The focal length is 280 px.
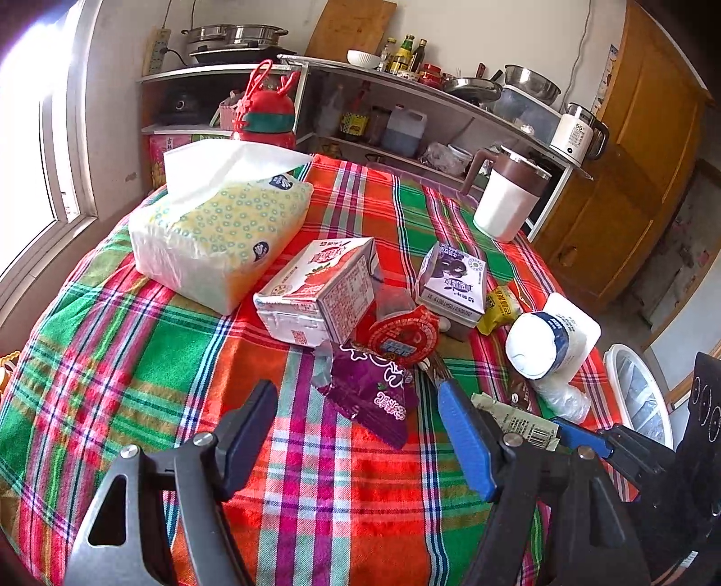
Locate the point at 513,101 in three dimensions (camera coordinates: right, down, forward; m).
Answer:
(0.634, -0.841, 0.745)

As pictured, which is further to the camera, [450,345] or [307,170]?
[307,170]

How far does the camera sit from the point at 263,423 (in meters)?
0.092

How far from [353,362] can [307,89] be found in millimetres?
991

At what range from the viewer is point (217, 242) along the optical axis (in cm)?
15.0

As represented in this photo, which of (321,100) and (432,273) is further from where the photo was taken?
(321,100)

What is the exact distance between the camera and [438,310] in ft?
0.640

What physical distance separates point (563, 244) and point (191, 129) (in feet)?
5.578

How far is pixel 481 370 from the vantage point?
19.4cm

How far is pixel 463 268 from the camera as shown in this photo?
21.7 centimetres

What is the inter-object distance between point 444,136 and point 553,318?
1260 mm

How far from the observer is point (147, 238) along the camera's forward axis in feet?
0.462

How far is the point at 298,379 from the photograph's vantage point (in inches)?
6.20

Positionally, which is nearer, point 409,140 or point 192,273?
point 192,273

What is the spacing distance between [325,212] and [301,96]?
2.408 feet

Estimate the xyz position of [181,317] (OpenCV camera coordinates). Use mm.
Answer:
(-116, 5, 159)

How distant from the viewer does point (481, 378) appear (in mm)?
188
